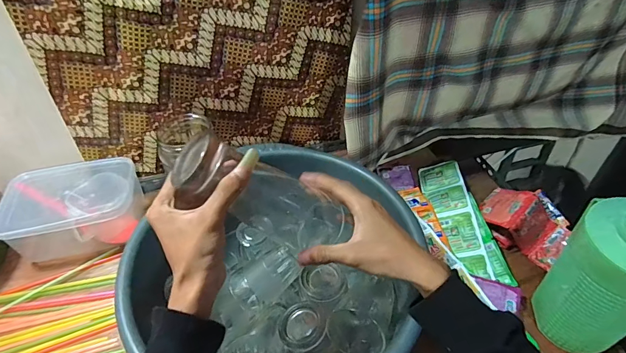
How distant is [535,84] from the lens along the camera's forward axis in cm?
70.5

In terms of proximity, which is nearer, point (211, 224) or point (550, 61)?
point (211, 224)

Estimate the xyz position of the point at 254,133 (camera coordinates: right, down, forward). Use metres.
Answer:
(-0.114, -0.083, 0.743)

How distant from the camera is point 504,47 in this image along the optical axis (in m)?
0.621

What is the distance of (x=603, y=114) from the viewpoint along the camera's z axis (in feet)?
2.567

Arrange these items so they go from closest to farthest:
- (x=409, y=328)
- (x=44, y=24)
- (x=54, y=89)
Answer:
(x=409, y=328), (x=44, y=24), (x=54, y=89)

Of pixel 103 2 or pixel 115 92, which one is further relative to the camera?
pixel 115 92

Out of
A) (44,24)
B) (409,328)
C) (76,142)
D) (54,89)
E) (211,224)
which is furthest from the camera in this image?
(76,142)

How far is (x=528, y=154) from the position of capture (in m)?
1.054

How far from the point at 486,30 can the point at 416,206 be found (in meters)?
0.297

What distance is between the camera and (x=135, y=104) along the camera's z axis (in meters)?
0.636

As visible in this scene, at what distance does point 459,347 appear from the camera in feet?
1.111

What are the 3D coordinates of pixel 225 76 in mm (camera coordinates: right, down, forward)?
(-148, -167, 644)

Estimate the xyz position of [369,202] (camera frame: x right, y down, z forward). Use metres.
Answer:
(0.056, 0.026, 0.380)

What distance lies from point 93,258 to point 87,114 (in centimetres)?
23.9

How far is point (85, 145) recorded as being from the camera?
0.657 m

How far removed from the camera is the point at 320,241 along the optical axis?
1.777ft

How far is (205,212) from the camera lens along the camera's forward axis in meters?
0.312

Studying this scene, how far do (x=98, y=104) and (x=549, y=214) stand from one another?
75.1 cm

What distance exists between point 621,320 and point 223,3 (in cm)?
64.6

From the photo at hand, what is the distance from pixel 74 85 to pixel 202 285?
454mm

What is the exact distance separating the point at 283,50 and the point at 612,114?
68.6 centimetres
